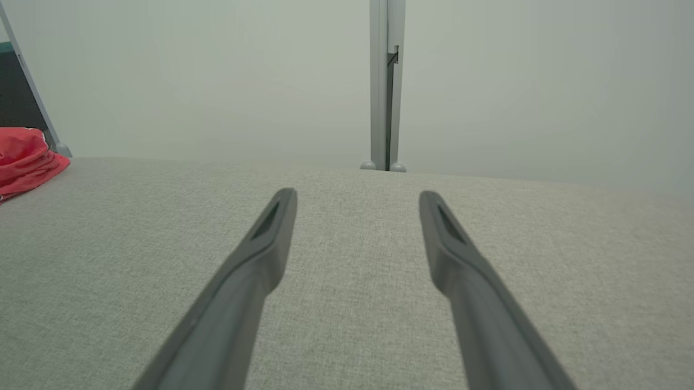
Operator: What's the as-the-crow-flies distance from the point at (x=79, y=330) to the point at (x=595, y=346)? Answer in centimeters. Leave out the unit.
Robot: 35.6
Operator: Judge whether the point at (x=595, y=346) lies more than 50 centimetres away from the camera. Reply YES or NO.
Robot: NO.
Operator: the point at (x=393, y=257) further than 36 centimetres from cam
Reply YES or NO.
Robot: NO.
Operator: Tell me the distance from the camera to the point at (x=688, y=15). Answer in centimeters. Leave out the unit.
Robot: 47.0
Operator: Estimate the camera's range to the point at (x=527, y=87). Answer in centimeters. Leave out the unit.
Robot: 59.6
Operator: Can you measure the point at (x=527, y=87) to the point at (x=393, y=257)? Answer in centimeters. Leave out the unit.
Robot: 52.6
